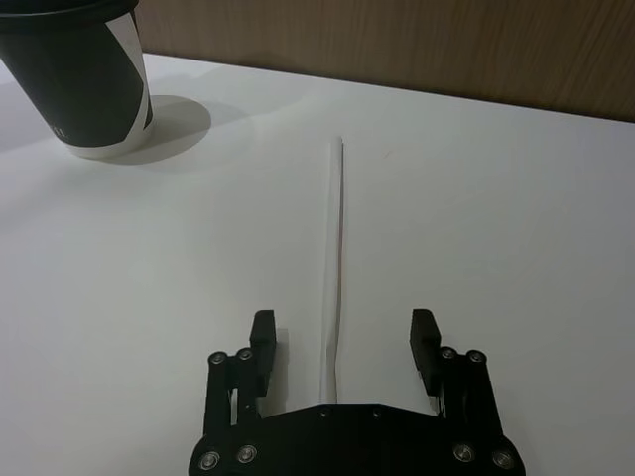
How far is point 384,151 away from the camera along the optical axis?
285 mm

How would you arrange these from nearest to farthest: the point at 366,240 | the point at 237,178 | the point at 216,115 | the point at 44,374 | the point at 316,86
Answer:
the point at 44,374 → the point at 366,240 → the point at 237,178 → the point at 216,115 → the point at 316,86

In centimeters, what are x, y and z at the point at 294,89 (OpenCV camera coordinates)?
(-2.2, -12.9, 33.9)

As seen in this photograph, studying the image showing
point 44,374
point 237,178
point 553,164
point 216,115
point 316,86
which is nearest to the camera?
point 44,374

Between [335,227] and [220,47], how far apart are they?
242mm

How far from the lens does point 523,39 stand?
0.972ft

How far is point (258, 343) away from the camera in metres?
0.156

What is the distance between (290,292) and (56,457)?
0.116 m

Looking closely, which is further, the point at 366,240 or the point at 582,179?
the point at 582,179

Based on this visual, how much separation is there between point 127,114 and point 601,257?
0.999 feet

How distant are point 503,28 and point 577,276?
198 millimetres

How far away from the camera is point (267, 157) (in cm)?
27.6

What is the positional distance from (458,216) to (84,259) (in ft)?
0.719

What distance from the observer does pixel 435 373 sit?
0.484ft

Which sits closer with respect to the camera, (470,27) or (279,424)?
(279,424)

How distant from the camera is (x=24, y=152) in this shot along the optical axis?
0.886ft

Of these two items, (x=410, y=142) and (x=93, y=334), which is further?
(x=410, y=142)

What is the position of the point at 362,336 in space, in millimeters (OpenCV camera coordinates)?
(21, 47, 186)

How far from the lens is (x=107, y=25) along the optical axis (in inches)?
8.19

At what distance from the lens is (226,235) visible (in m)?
0.226

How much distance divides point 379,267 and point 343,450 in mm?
124

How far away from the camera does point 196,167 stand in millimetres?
265

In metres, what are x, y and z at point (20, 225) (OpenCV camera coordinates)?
(-0.175, -0.007, 0.226)
